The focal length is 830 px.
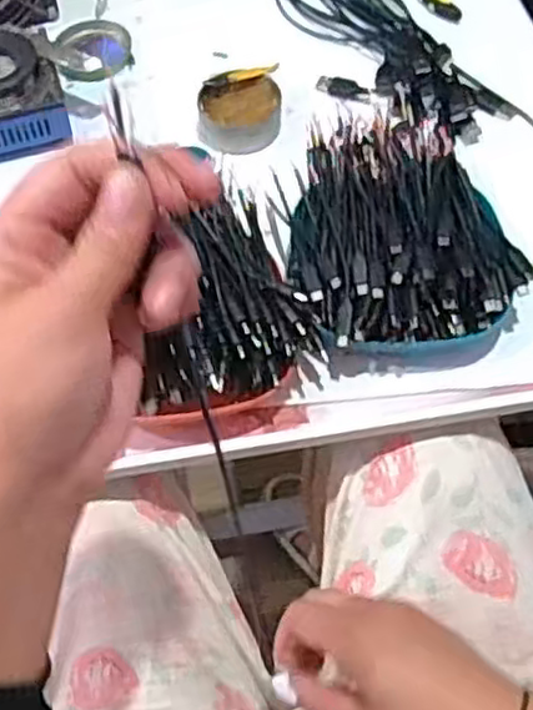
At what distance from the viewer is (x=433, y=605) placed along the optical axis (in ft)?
1.68

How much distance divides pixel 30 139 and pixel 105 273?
1.315 ft

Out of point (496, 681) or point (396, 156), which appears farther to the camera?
point (396, 156)

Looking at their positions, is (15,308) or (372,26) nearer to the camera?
(15,308)

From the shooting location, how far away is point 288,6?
2.363ft

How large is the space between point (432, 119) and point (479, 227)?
144 millimetres

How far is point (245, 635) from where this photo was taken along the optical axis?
573 millimetres

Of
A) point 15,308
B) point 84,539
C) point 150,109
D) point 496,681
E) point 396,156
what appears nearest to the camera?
point 15,308

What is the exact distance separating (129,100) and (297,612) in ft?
1.38

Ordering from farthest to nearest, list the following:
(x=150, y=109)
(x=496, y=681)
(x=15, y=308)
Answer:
(x=150, y=109)
(x=496, y=681)
(x=15, y=308)

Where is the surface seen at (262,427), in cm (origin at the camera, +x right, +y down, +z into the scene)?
(-0.3, 4.4, 51.3)

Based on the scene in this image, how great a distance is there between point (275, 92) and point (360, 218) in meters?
0.15

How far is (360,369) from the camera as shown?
0.53 metres

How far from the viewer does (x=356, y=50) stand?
68.5 centimetres

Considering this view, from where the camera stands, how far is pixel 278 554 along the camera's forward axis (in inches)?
38.52

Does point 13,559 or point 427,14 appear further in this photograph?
point 427,14

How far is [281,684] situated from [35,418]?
10.82 inches

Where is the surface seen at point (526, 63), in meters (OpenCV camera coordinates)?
(0.208, -0.237, 0.684)

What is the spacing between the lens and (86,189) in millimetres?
273

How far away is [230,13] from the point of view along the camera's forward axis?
71.9 cm

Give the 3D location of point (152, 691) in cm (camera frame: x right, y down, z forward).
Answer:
(-6.9, 20.2, 49.9)

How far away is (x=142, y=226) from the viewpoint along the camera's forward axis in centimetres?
27.3

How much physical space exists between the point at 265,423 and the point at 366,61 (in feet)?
1.09
